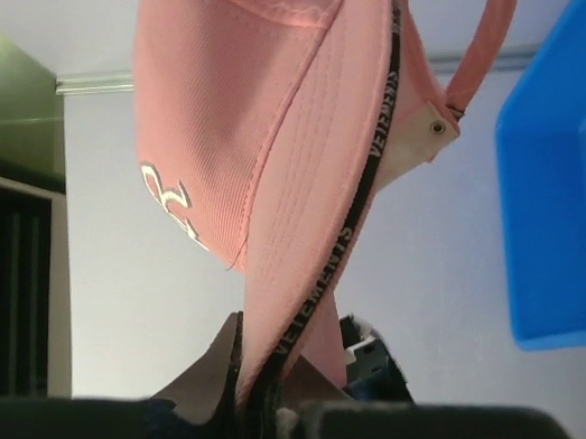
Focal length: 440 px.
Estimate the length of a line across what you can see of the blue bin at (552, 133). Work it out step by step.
Real size ≈ 40.4 cm
Edges: (553, 28), (553, 347)
Apparent size = 347 − 28 = 319 px
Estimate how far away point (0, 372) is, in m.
2.237
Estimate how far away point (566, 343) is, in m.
0.520
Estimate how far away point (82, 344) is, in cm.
89.5
